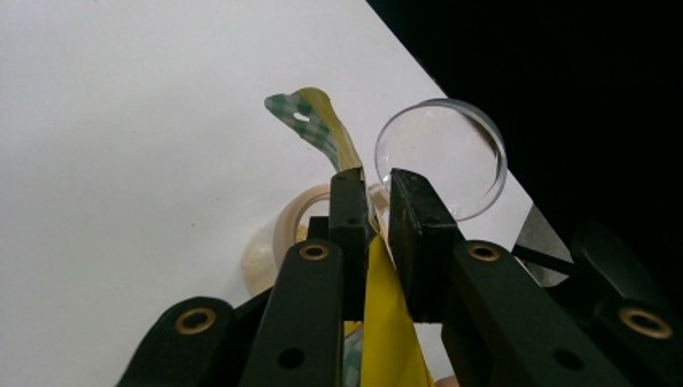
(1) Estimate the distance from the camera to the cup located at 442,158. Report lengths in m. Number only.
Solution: 0.218
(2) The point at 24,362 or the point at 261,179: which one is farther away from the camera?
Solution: point at 261,179
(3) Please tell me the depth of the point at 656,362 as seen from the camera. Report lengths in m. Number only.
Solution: 0.053
